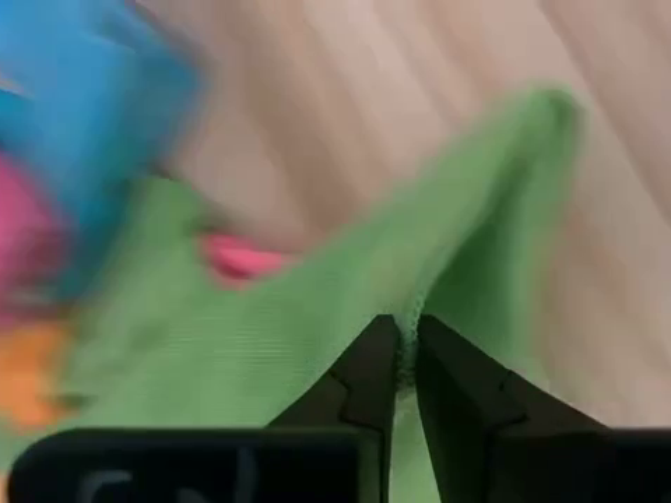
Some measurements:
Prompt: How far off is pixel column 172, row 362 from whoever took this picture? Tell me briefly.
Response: The distance from the camera to pixel column 172, row 362 is 223 millimetres.

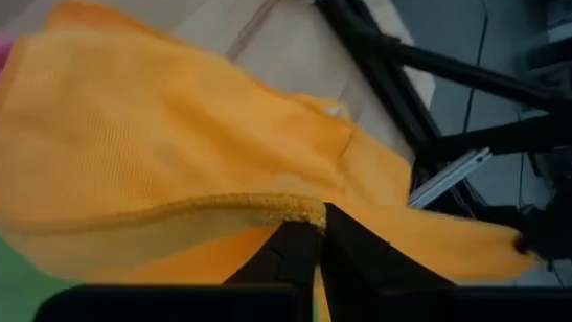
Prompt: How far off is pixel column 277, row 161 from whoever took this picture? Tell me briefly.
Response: The distance from the camera to pixel column 277, row 161 is 318 millimetres.

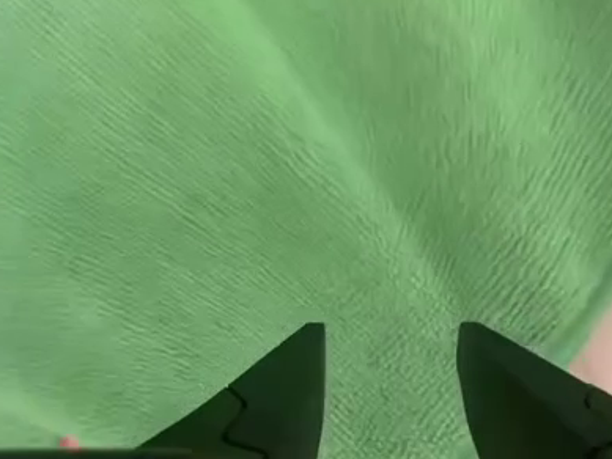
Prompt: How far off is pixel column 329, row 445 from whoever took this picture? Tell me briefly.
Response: The distance from the camera to pixel column 329, row 445 is 144 millimetres.

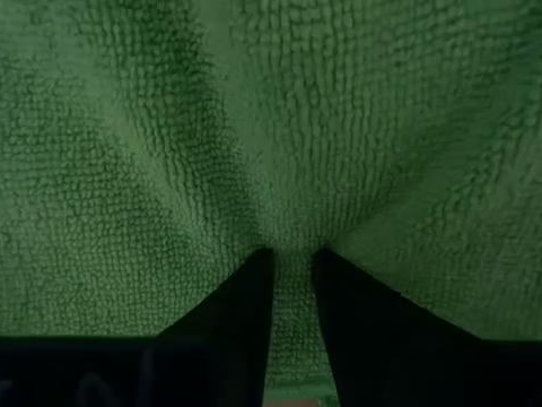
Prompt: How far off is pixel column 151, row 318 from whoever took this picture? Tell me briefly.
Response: The distance from the camera to pixel column 151, row 318 is 109 millimetres.

